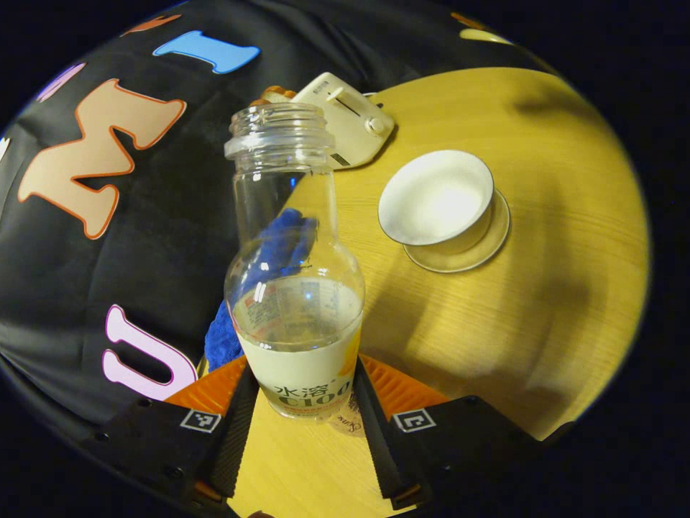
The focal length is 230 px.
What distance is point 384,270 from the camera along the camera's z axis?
212mm

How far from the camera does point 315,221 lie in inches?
2.97

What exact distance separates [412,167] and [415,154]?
12.4 cm

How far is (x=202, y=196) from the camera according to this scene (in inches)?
14.47

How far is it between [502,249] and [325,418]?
0.173 m

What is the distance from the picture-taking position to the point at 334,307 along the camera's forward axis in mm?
78

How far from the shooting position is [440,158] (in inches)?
6.07

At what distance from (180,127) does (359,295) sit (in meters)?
0.486

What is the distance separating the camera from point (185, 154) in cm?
31.7

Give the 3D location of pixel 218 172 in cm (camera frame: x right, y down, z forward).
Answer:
(-24.2, -19.9, 37.5)

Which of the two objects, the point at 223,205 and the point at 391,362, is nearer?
the point at 391,362

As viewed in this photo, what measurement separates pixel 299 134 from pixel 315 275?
2.13 inches

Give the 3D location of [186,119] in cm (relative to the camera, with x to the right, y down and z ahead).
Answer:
(-29.5, -32.4, 29.2)

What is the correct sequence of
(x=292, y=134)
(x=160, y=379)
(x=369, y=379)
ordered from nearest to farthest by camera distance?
1. (x=292, y=134)
2. (x=369, y=379)
3. (x=160, y=379)

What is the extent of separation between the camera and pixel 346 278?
0.268 feet

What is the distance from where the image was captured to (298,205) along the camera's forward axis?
2.80 inches

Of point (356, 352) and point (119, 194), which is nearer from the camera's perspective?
point (356, 352)

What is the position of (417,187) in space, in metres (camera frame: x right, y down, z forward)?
(0.060, -0.065, 0.172)

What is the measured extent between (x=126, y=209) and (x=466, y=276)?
51.3 centimetres

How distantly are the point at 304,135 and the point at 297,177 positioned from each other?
0.017m

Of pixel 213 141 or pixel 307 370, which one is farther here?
pixel 213 141

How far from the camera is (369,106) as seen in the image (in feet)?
0.863

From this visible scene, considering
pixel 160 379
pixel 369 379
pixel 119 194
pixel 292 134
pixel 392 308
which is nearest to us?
pixel 292 134
